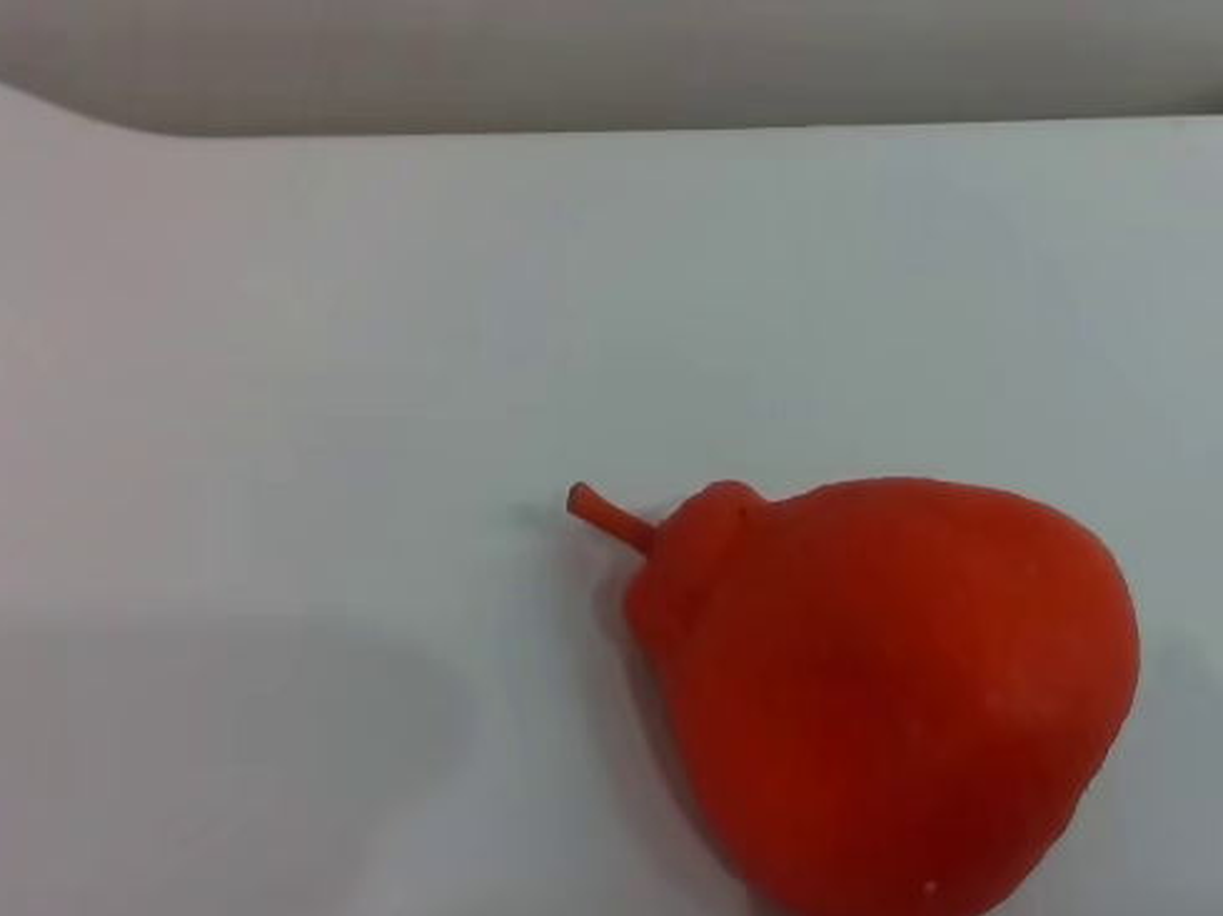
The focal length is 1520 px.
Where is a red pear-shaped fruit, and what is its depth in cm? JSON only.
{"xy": [887, 700], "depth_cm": 23.5}
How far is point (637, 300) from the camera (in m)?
0.321
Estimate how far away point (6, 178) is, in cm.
27.8
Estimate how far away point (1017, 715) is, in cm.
23.3
